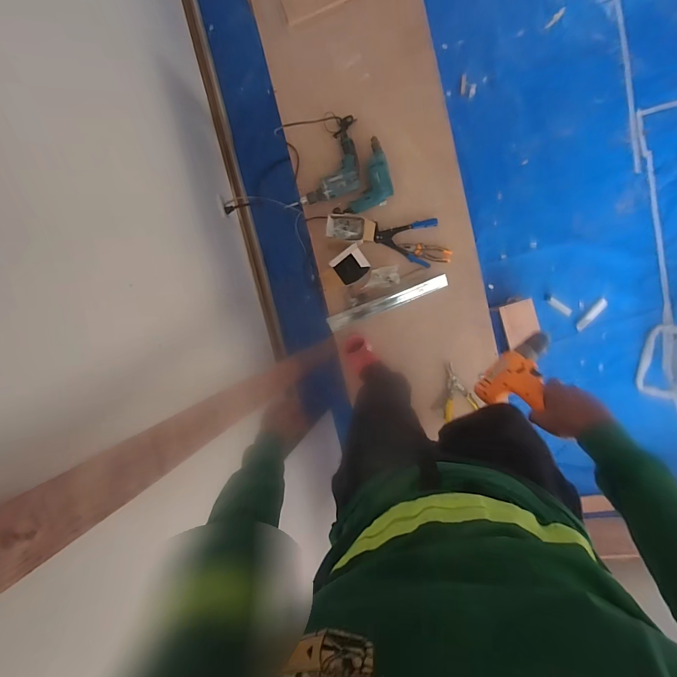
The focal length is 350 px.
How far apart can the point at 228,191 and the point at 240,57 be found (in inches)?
27.12

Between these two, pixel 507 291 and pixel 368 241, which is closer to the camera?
pixel 368 241

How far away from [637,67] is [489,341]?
1679 mm

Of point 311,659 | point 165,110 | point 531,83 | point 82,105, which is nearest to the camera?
point 311,659

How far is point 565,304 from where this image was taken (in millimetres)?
1858

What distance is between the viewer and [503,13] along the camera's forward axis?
1.72 metres

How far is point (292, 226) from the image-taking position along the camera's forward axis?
1905 mm

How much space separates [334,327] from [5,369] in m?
0.95

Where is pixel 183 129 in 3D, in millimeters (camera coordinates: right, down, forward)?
(-649, -876, 1463)

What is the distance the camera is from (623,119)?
5.757 feet

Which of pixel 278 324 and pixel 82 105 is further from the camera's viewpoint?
pixel 278 324

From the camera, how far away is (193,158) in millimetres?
1518

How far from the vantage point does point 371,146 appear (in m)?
1.25

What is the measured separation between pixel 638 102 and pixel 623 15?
397 mm

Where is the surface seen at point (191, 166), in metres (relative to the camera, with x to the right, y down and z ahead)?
(-0.635, -0.742, 1.510)

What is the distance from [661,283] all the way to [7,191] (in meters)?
2.62

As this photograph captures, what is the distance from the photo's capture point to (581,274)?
1.84 metres

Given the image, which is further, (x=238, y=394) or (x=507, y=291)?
(x=507, y=291)

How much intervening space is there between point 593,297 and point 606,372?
1.345 ft

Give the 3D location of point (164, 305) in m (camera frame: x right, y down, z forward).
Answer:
(-0.729, -0.139, 1.465)

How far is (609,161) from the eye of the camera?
176.6 centimetres

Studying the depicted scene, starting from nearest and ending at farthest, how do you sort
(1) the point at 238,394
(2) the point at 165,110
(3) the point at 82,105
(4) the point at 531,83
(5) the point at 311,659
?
(5) the point at 311,659, (1) the point at 238,394, (3) the point at 82,105, (2) the point at 165,110, (4) the point at 531,83

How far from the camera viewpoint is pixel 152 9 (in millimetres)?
1377
